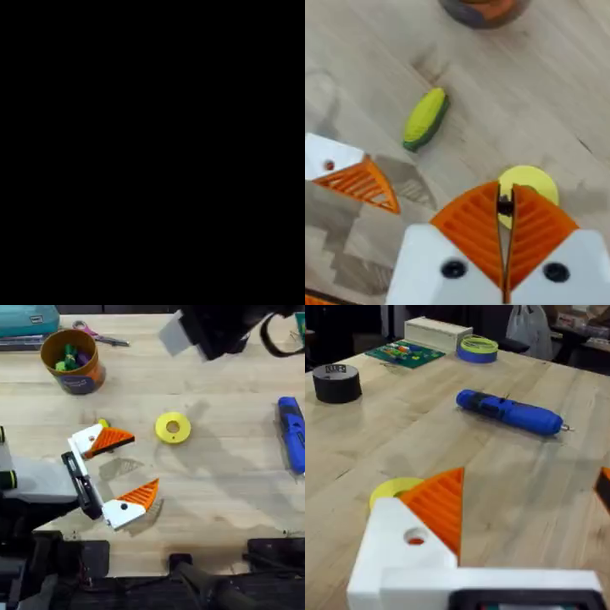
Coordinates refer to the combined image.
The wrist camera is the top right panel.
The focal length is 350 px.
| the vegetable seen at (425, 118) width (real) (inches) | 1.5 |
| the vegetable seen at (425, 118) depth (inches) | 17.8 |
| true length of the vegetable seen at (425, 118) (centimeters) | 9.2 |
